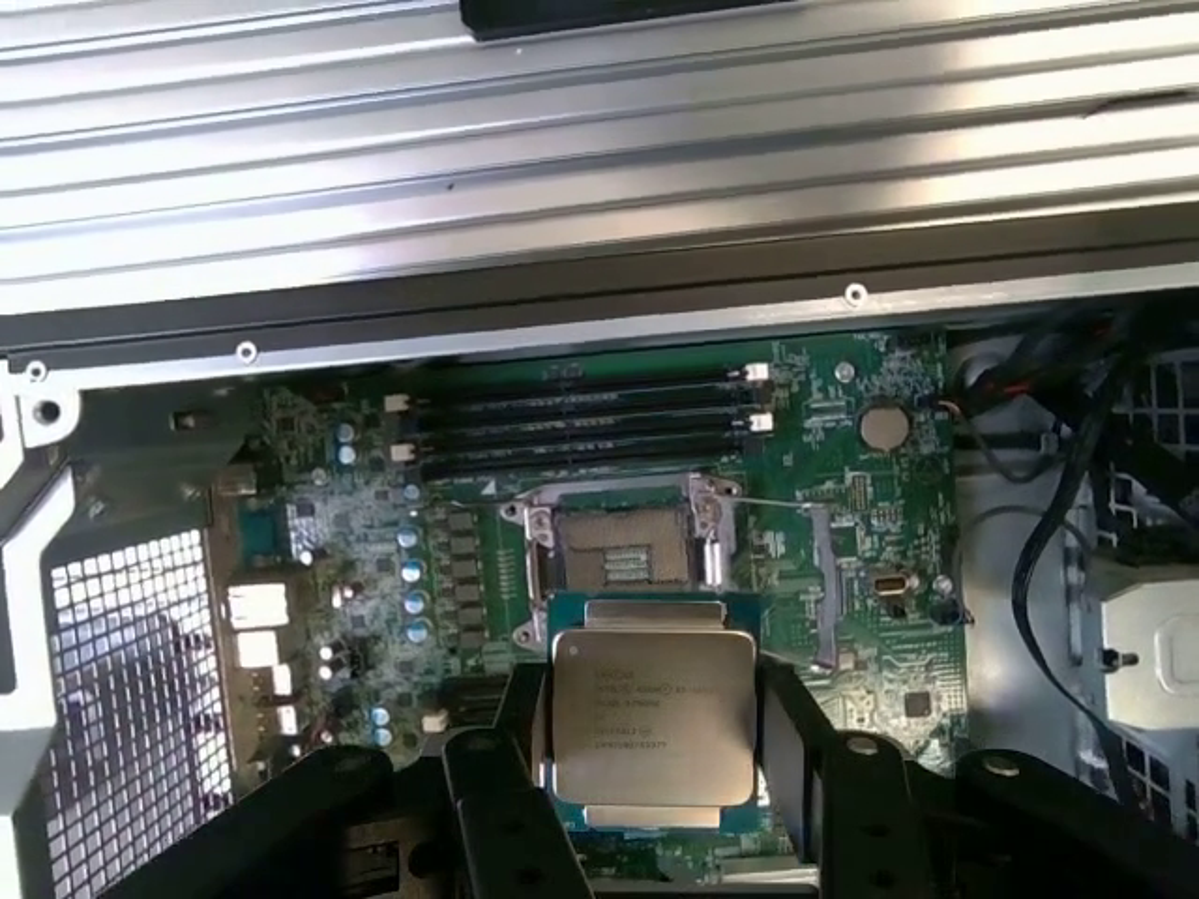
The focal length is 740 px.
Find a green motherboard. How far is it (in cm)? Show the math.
Pixel: (418, 472)
Endpoints: (316, 584), (952, 548)
Span in the image = sqrt((952 - 316)^2 + (584 - 548)^2) = 637 px
Actual span ≈ 27.7 cm
Distance = focal length * actual span / span in the image = 740 * 27.7 / 637 = 32.2 cm
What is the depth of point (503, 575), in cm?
32.2
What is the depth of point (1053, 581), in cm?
32.8
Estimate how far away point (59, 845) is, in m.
0.190
